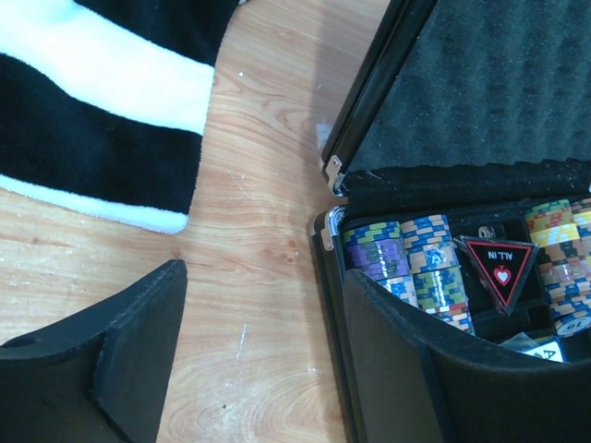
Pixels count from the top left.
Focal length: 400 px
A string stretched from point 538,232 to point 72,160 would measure 35 cm.
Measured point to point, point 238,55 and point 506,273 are 27 cm apart.
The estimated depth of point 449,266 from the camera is 27 cm.
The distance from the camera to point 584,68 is 27 cm.
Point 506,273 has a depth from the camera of 32 cm.
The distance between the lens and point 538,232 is 34 cm.
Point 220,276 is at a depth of 25 cm.
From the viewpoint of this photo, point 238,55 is 29 cm away.
